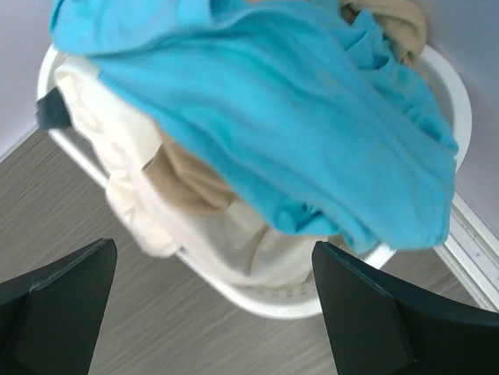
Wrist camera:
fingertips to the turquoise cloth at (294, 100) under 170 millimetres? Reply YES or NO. YES
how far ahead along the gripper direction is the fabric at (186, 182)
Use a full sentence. Along where the gripper points, the separation between its tips and the fabric at (186, 182) is 82 millimetres.
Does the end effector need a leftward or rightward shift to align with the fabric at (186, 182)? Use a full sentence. For alignment with the fabric at (186, 182), the direction of travel is left.
